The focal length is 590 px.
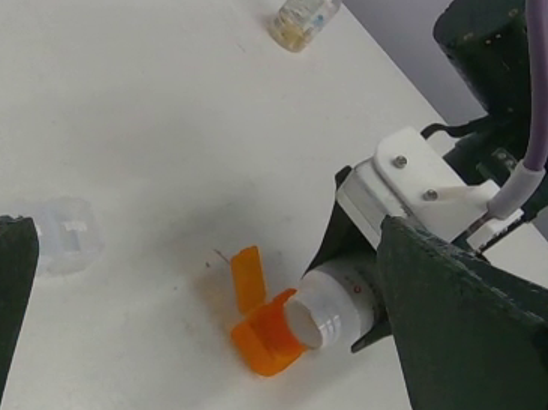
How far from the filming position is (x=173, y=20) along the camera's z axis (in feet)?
1.806

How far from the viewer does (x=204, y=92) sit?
20.41 inches

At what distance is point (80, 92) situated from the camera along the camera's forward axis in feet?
1.392

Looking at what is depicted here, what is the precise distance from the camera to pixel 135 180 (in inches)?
16.21

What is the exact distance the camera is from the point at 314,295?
14.37 inches

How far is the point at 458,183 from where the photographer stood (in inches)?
10.68

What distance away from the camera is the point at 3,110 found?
37.1 centimetres

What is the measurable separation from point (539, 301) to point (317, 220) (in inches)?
16.45

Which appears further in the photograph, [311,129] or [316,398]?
[311,129]

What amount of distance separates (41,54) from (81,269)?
0.587 feet

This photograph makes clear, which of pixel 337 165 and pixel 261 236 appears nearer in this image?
pixel 261 236

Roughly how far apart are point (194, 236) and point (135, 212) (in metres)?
0.046

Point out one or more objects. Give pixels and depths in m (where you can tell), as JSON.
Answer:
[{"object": "bottle", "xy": [335, 302], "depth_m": 0.363}, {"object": "clear cap", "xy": [60, 235]}]

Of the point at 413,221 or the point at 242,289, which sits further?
the point at 242,289

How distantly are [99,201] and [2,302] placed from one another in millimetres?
266

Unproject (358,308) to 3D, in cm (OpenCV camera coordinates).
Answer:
(4.9, 6.1, 36.3)

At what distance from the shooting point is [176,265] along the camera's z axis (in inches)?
15.53

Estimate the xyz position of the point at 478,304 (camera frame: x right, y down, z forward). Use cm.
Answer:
(3.2, 1.5, 9.9)
